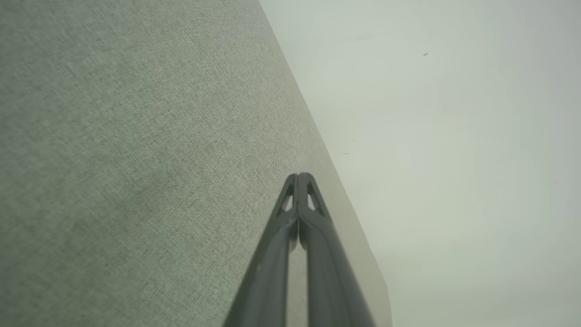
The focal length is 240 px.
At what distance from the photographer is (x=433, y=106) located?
0.573 meters

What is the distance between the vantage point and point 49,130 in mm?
113

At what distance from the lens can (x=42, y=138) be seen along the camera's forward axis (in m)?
0.110

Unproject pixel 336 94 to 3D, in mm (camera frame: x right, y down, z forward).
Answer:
(119, -177, 606)

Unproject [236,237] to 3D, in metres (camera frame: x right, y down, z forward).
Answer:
(-0.046, 0.063, 0.197)

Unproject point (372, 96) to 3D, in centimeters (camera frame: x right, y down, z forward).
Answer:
(20.9, -16.9, 59.2)

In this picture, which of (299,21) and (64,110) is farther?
(299,21)

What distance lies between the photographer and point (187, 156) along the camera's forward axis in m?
0.178

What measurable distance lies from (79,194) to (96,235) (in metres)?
0.023

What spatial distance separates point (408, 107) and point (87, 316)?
65.9 centimetres

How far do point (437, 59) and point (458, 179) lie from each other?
1.103 ft

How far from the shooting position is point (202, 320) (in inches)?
6.00

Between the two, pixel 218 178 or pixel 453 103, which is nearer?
pixel 218 178

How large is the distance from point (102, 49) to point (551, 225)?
1043 millimetres

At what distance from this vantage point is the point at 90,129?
12.9 cm

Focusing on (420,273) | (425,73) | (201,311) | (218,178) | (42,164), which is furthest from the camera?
(420,273)

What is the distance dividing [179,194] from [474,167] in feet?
2.421

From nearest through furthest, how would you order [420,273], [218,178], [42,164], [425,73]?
[42,164] < [218,178] < [425,73] < [420,273]

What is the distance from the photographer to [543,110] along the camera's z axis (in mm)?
495

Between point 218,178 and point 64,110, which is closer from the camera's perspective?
point 64,110

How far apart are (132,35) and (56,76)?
67mm

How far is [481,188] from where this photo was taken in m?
0.638

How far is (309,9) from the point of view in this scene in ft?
1.741
